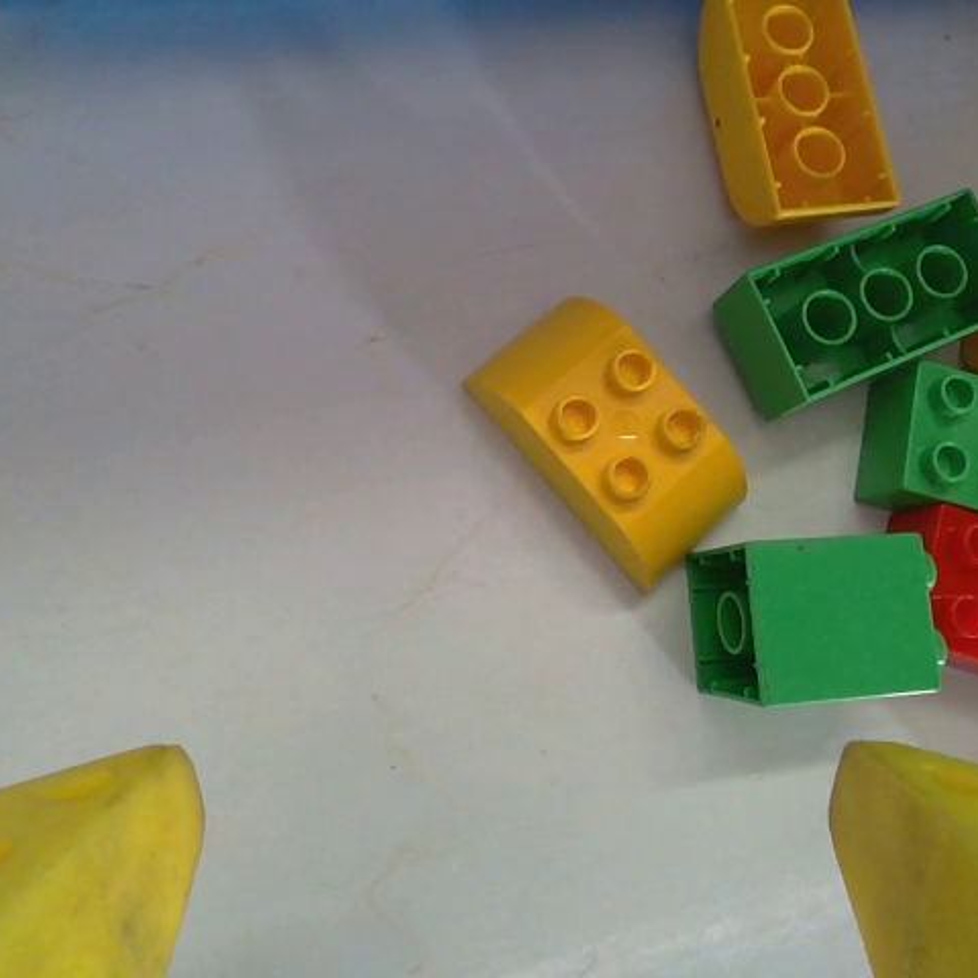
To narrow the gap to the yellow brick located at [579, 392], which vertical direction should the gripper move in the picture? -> Up
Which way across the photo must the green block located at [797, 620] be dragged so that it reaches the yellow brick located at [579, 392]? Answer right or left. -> Left
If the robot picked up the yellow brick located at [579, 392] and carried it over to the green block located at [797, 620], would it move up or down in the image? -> Down
